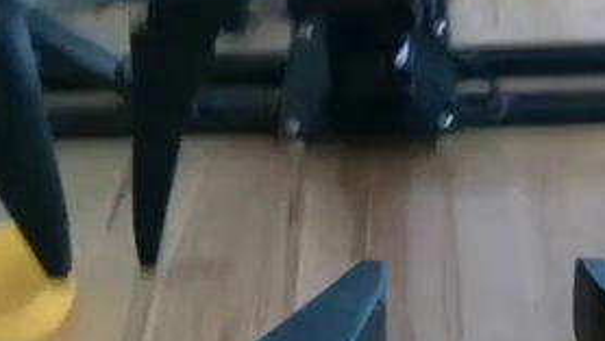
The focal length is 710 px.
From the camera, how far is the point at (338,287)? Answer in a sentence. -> The camera is 3.7 inches from the point at (338,287).
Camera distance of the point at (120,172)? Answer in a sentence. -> I'd say 20.9 inches.
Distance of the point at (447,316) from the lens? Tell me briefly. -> About 16.3 inches from the camera.
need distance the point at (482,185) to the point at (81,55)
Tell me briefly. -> 11.1 inches
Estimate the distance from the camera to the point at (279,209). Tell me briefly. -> Roughly 19.1 inches from the viewpoint.
